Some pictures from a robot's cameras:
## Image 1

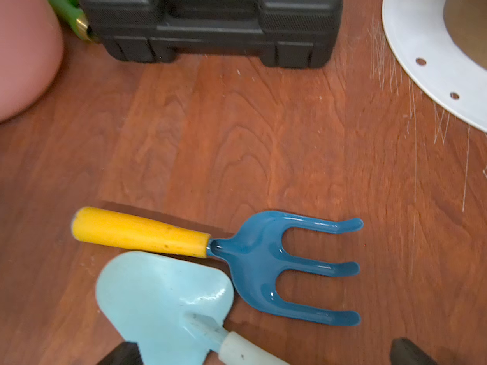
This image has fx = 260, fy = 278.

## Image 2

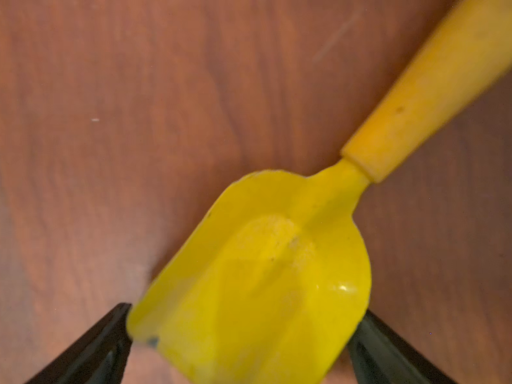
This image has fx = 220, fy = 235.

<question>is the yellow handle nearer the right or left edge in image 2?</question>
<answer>Right.</answer>
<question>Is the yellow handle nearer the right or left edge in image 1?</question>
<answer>Left.</answer>
